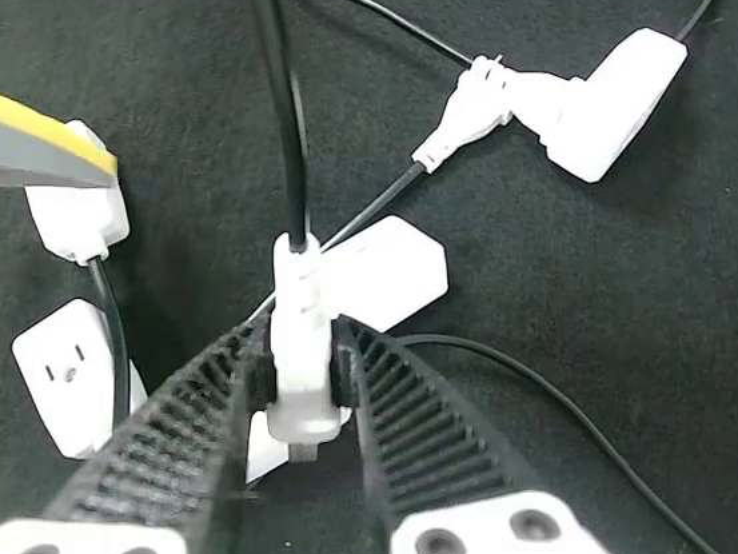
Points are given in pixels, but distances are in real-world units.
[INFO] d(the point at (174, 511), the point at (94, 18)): 26.0 cm
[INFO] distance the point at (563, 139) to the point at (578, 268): 4.4 cm
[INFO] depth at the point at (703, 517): 17.8 cm
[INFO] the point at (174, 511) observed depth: 8.2 cm
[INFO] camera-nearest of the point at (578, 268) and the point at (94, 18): The point at (578, 268)
